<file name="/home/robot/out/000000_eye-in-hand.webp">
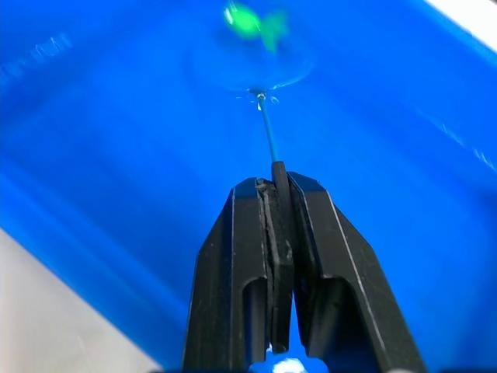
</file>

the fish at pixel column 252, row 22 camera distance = 19 cm.
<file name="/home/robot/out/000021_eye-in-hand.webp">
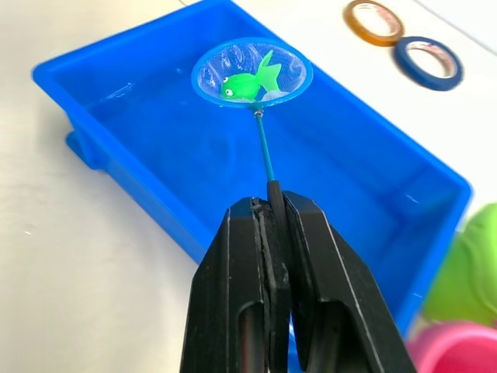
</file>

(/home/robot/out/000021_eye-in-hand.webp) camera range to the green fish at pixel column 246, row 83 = 19 cm.
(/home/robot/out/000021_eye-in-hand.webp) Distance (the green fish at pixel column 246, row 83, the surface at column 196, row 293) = 16 cm.
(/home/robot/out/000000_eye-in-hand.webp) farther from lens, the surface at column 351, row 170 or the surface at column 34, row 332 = The surface at column 351, row 170.
